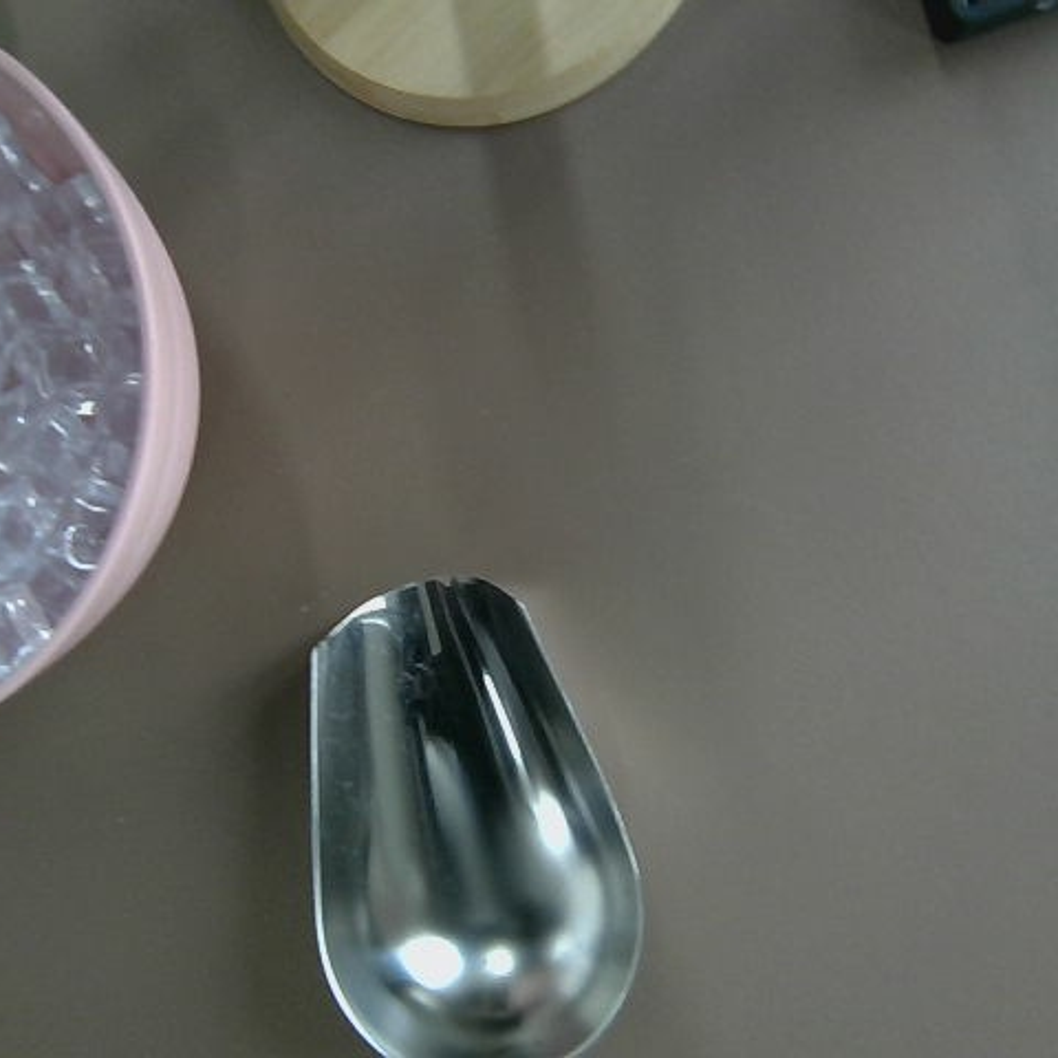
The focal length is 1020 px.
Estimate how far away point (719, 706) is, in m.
0.33
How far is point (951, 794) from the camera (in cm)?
31.5
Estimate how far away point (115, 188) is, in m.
0.25
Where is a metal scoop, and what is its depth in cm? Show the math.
Location: (477, 882)
Opposite edges: (314, 825), (618, 814)
Size in pixels = sqrt((618 - 314)^2 + (825 - 814)^2) = 304 px
Physical size ≈ 9.4 cm
Depth = focal length * physical size / size in pixels = 1020 * 9.4 / 304 = 31.5 cm
